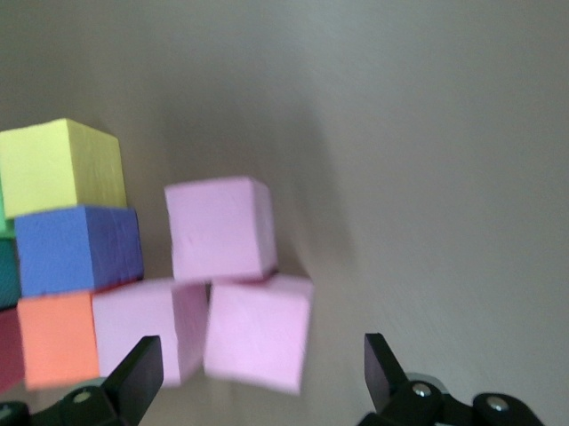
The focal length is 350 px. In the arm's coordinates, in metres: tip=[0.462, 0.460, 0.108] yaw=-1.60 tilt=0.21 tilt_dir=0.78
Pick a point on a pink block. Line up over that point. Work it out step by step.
Pink block: at (258, 328)
Going straight down, the gripper lands at: (280, 313)
Error right in the image ≈ -0.015 m
Error up in the image ≈ -0.010 m
Image right, in the arm's axes = (cos(yaw), sin(yaw)) = (cos(-1.60), sin(-1.60)) = (-0.029, -1.000)
Image up, in the arm's axes = (-sin(yaw), cos(yaw)) = (1.000, -0.029)
Move = error right * image right + error up * image up = -0.015 * (-0.029, -1.000) + (-0.010) * (1.000, -0.029) = (-0.010, 0.015) m
Target = tip + move = (0.462, 0.460) + (-0.010, 0.015) = (0.452, 0.475) m
Distance to move = sqrt((-0.010)^2 + 0.015^2) = 0.018 m
Lined up to begin with (within 0.02 m)? 0.018 < 0.02, so yes
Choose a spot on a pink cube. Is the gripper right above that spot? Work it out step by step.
Pink cube: at (166, 308)
Going straight down, the gripper lands at: (280, 313)
Error right in the image ≈ -0.076 m
Error up in the image ≈ 0.001 m
Image right, in the arm's axes = (cos(yaw), sin(yaw)) = (cos(-1.60), sin(-1.60)) = (-0.029, -1.000)
Image up, in the arm's axes = (-sin(yaw), cos(yaw)) = (1.000, -0.029)
Move = error right * image right + error up * image up = -0.076 * (-0.029, -1.000) + 0.001 * (1.000, -0.029) = (0.003, 0.076) m
Target = tip + move = (0.462, 0.460) + (0.003, 0.076) = (0.465, 0.536) m
Distance to move = sqrt(0.003^2 + 0.076^2) = 0.076 m
Lined up (within 0.02 m)? 0.076 >= 0.02, so no
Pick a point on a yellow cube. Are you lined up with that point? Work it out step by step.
Yellow cube: at (60, 163)
Going straight down, the gripper lands at: (280, 313)
Error right in the image ≈ -0.157 m
Error up in the image ≈ 0.099 m
Image right, in the arm's axes = (cos(yaw), sin(yaw)) = (cos(-1.60), sin(-1.60)) = (-0.029, -1.000)
Image up, in the arm's axes = (-sin(yaw), cos(yaw)) = (1.000, -0.029)
Move = error right * image right + error up * image up = -0.157 * (-0.029, -1.000) + 0.099 * (1.000, -0.029) = (0.104, 0.154) m
Target = tip + move = (0.462, 0.460) + (0.104, 0.154) = (0.566, 0.614) m
Distance to move = sqrt(0.104^2 + 0.154^2) = 0.186 m
Lined up (within 0.02 m)? 0.186 >= 0.02, so no
